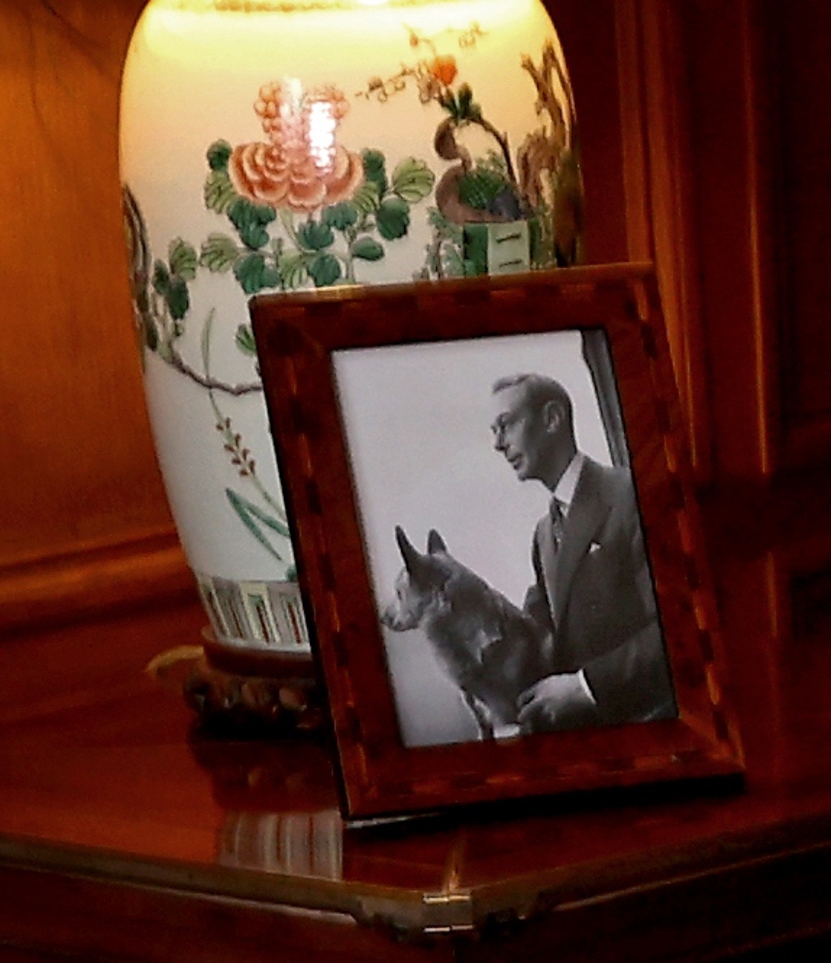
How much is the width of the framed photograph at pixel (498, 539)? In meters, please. 0.190 meters or so.
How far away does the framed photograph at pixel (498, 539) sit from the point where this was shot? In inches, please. The camera is 46.5 inches from the framed photograph at pixel (498, 539).
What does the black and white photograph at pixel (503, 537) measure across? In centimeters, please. I'd put it at 13.1 centimeters.
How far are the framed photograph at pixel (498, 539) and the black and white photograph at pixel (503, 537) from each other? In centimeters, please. About 0.2 centimeters apart.
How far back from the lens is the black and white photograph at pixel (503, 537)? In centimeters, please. Estimated at 118.2 centimeters.
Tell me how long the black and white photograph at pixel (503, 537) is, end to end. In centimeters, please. Around 19.1 centimeters, longest side.
